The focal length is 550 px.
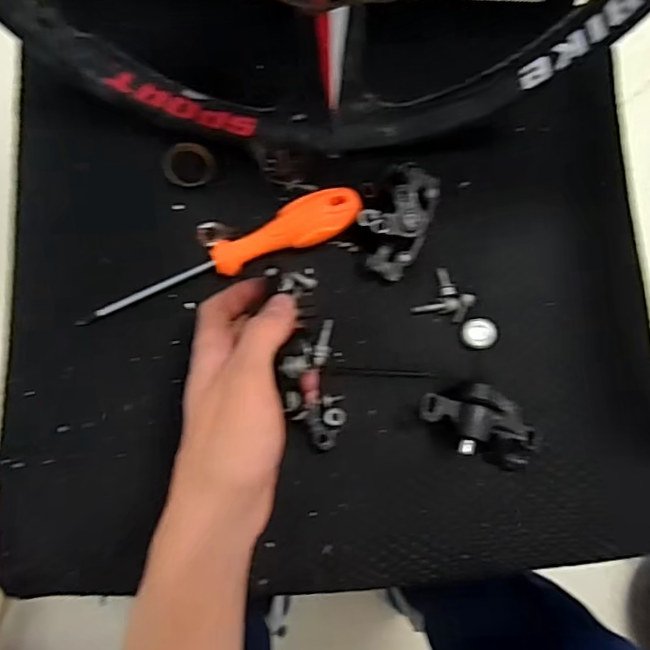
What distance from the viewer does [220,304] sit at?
0.317 metres

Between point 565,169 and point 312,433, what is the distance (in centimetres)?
27.1

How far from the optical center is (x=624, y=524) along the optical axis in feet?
1.263

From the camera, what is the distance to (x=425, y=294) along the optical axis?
0.401 metres

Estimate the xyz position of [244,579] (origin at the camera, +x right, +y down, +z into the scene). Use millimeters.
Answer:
(-40, 125, 269)

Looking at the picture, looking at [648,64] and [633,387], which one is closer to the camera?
[633,387]

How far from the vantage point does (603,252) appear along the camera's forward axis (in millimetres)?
410

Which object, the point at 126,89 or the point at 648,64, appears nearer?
the point at 126,89

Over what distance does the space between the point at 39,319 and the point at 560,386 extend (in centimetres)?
36.7

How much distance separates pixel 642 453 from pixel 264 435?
0.295 meters

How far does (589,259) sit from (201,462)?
1.050ft

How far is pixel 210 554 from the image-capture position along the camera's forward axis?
243 millimetres

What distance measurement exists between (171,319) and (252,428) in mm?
157

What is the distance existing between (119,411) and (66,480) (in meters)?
0.053

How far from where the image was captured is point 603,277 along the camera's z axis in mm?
408

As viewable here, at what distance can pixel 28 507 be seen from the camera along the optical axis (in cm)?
35.2

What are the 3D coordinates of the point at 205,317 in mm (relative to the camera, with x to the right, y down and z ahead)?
(-67, -4, 305)

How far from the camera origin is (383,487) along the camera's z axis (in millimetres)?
371

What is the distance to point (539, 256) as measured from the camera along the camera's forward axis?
1.337ft

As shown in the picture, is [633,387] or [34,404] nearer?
[34,404]

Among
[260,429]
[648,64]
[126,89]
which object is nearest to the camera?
[260,429]

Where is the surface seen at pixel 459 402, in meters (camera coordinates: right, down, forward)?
(0.087, 0.051, 0.356)

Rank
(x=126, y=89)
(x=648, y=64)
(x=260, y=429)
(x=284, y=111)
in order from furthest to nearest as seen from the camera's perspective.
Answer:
1. (x=648, y=64)
2. (x=284, y=111)
3. (x=126, y=89)
4. (x=260, y=429)
